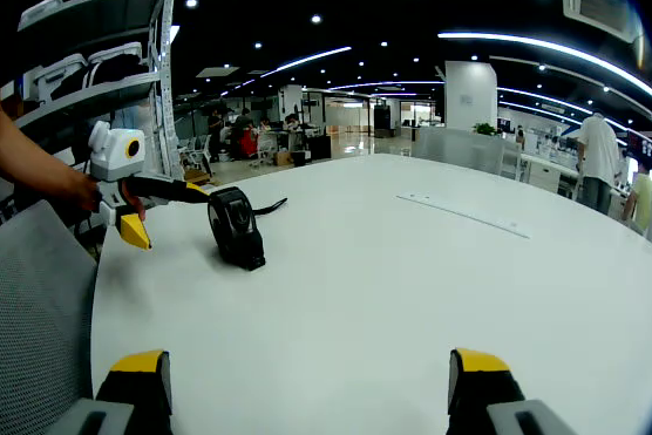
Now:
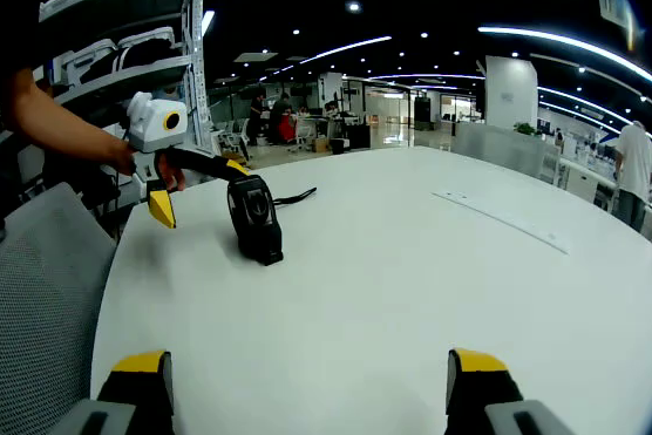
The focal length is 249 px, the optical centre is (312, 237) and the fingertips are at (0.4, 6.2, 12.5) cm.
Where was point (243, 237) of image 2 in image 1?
[224, 247]
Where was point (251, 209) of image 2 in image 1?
[234, 218]
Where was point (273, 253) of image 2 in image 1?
[256, 258]
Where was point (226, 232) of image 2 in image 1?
[207, 244]
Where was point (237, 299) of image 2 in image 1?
[226, 304]
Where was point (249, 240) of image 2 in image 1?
[231, 249]
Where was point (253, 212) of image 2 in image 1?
[236, 222]
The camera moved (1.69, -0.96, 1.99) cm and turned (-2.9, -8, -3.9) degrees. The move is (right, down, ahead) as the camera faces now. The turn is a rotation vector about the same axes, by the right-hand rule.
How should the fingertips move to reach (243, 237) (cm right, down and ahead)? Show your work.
Match in image 1: (224, 247)
Lens distortion: small
Without the rotation = (224, 247) rotated by (2.9, 8, 3.9) degrees = (261, 230)
Disparity in x = 261 - 243 = 18 px
Pixels from centre = 261 - 312 = -51 px
Depth = (focal length × move right - pixels from centre × move ahead) / disparity = (249 × 1.69 - (-51) × 1.99) / 18 = (420.81 - (-101.49)) / 18 = 522.3 / 18 = 29.0 cm
Right of the camera ≈ -8.3 cm
Down from the camera ≈ 0.0 cm
Offset = (right, down, depth) - fingertips = (-8.3, 0.0, 29.0) - (0.4, 6.2, 12.5) = (-8.7, -6.2, 16.5) cm
If I closed now, would that point be between the fingertips? no
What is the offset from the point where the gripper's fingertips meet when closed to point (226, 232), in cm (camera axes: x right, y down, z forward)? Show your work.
Match in image 1: (207, 244)
Lens distortion: too large to triangulate
Depth by eye ≈ 35.2 cm
Right of the camera ≈ -12.6 cm
Down from the camera ≈ -0.7 cm
Offset = (right, down, depth) - fingertips = (-12.6, -0.7, 35.2) - (0.4, 6.2, 12.5) = (-13.0, -6.9, 22.7) cm
If I closed now, would that point be between the fingertips? no
